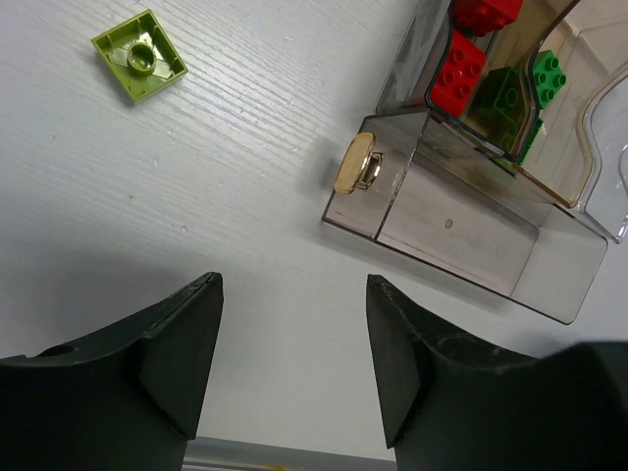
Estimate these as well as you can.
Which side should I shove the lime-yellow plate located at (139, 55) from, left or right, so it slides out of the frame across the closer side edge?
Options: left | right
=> right
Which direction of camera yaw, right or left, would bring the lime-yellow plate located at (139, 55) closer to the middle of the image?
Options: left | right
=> left
